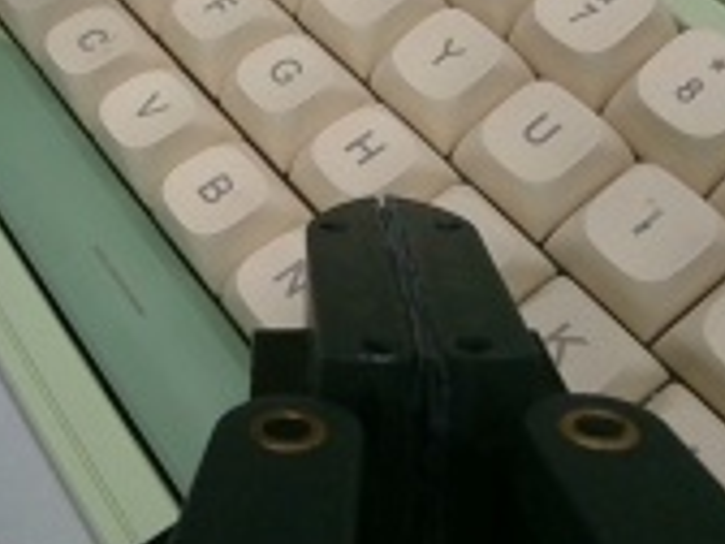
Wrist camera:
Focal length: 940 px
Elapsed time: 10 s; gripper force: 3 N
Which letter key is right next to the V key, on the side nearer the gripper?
The B key
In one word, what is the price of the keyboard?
Unknown
What's the z-distance of the keyboard at [684, 105] from the camera in m? No need to be exact.
About 0.12 m.
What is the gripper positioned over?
A keyboard with cream keys
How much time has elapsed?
10 s have elapsed.
Distance between the point at [209, 343] and the keyboard at [684, 105] please
Use m. No need to be exact.
About 0.07 m.
